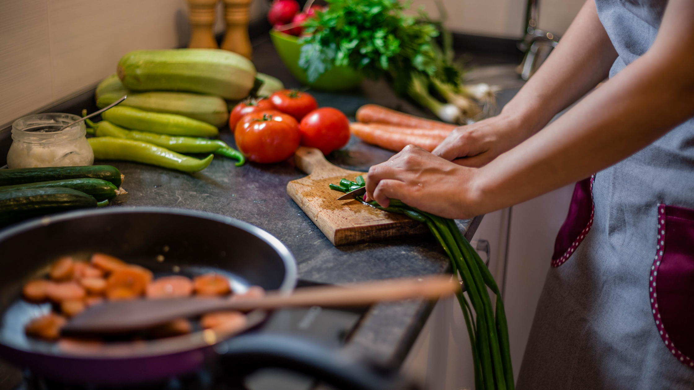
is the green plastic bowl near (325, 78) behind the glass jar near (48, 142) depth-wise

Yep

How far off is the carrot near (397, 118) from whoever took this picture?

948 mm

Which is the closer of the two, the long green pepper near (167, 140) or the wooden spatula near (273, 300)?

The wooden spatula

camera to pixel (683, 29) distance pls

556 mm

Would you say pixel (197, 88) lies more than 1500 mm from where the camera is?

Nope

